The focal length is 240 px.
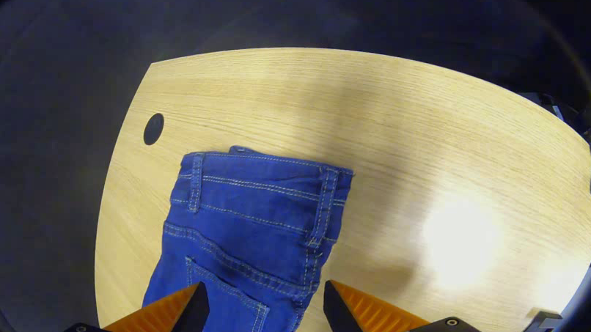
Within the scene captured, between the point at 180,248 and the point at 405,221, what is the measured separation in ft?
0.678

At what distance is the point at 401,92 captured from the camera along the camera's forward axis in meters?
0.164

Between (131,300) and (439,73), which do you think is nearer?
(439,73)

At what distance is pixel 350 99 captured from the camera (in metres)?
0.181

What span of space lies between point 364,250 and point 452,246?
0.219 feet

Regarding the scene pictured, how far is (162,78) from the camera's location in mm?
296

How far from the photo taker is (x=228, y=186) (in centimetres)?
19.3

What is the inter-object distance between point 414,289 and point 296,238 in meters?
0.100

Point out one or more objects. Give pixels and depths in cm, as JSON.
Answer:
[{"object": "blue jeans", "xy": [242, 242], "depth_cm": 17.5}, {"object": "wooden table", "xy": [412, 140], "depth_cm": 15.5}]

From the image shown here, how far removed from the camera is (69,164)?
0.242 metres

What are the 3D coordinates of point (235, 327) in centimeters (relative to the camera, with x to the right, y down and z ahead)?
(-4.6, 15.9, 15.3)

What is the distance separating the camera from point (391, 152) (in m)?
0.160

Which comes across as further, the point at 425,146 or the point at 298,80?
the point at 298,80

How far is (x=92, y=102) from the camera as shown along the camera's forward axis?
0.827 feet

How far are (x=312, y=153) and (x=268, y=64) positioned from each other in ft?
0.399

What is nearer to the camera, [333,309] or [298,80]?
[333,309]

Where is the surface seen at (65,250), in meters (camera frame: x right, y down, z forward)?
(-0.422, 0.167, 0.246)

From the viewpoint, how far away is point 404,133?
159mm
